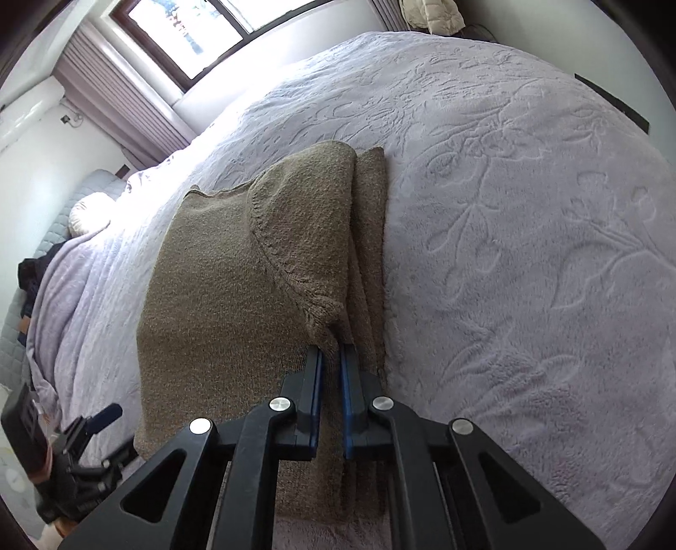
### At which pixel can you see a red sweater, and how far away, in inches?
not visible

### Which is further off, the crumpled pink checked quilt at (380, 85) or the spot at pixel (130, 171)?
no crumpled pink checked quilt visible

